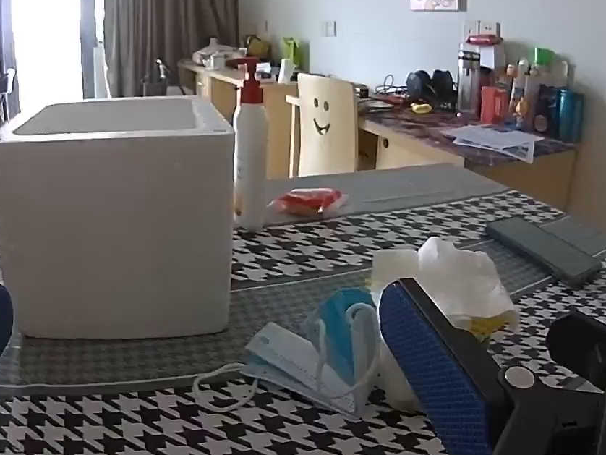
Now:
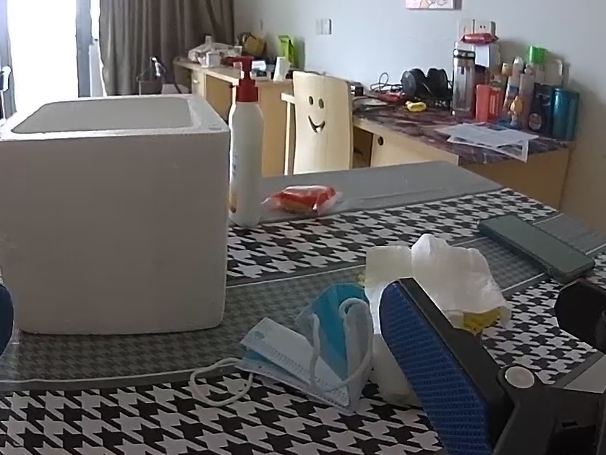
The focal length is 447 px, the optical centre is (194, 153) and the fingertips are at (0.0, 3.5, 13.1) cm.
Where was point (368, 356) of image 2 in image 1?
[375, 361]
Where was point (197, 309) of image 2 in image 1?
[201, 313]
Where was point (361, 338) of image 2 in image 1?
[368, 343]
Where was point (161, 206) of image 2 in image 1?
[166, 203]
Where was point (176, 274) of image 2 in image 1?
[180, 275]
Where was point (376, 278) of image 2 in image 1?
[381, 281]
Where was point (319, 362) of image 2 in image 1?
[326, 368]
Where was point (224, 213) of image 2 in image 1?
[229, 215]
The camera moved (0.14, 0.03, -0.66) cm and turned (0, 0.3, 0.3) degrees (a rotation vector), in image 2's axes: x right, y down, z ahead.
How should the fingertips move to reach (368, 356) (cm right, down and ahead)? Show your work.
Match in image 1: (375, 361)
Lens distortion: too large to triangulate
Estimated depth ~ 23.2 cm
Right of the camera ~ 10.4 cm
Down from the camera ~ 12.1 cm
From the fingertips = (right, down, depth) - fingertips = (10.4, 12.1, 23.2) - (0.0, 3.5, 13.1) = (10.4, 8.6, 10.1) cm
Would closing now pinch that exact spot? no
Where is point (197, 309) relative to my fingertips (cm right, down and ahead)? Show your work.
Match in image 1: (201, 313)
Lens distortion: small
Corrected for the turn = (201, 313) rotated by (0, -0.3, -0.3) degrees = (199, 313)
Parallax in y = 313 - 309 = 4 px, too small to triangulate
Estimated depth ~ 32.8 cm
Right of the camera ~ 0.2 cm
Down from the camera ~ 12.0 cm
From the fingertips = (right, down, depth) - fingertips = (0.2, 12.0, 32.8) - (0.0, 3.5, 13.1) = (0.2, 8.5, 19.7) cm
Would closing now pinch that exact spot? no
